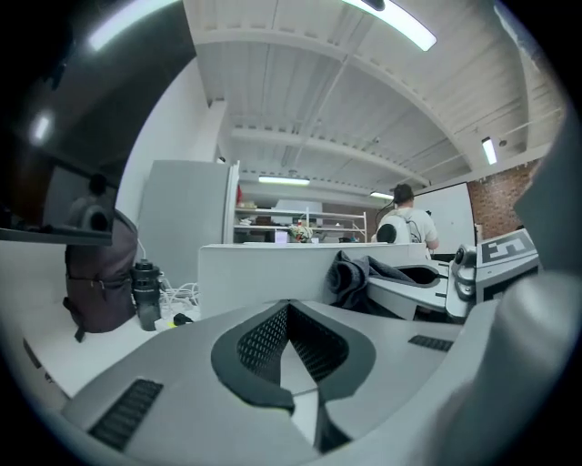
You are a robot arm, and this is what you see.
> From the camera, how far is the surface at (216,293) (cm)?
About 13.2 centimeters
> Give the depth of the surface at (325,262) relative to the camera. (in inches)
About 6.4 inches
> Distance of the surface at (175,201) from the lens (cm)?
About 62.2 centimeters
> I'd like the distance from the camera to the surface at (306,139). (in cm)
About 202.3 centimeters
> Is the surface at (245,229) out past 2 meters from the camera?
Yep
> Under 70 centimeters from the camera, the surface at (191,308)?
Yep
